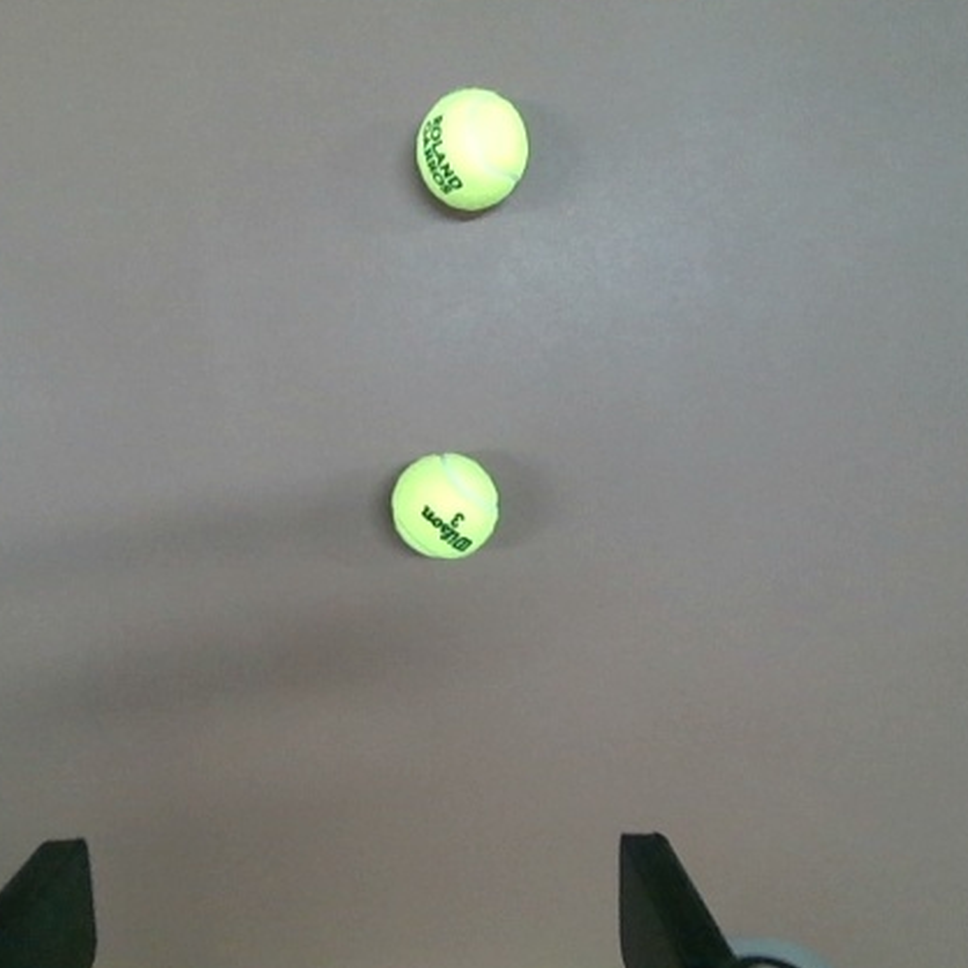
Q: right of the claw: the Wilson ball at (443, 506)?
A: yes
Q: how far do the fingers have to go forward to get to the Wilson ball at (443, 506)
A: approx. 39.9 cm
